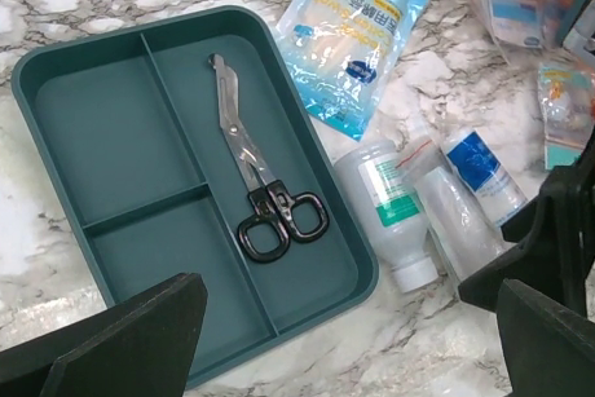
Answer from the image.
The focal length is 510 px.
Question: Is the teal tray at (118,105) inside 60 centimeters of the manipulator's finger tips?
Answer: Yes

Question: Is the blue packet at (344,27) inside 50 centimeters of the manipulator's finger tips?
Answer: Yes

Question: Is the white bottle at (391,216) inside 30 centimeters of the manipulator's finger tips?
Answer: Yes

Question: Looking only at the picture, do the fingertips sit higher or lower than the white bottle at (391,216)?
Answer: Lower

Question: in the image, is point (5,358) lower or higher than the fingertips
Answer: Lower

